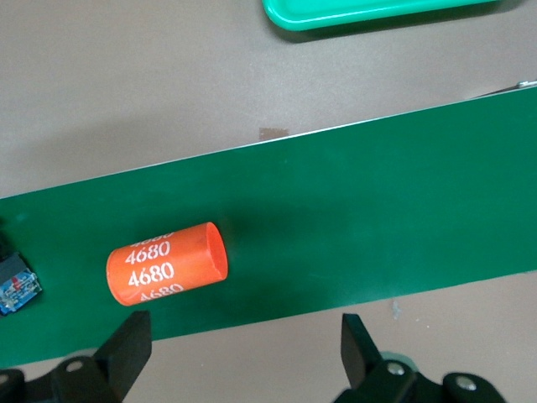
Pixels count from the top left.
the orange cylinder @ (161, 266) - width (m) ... 0.04
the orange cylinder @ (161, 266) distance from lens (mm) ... 221
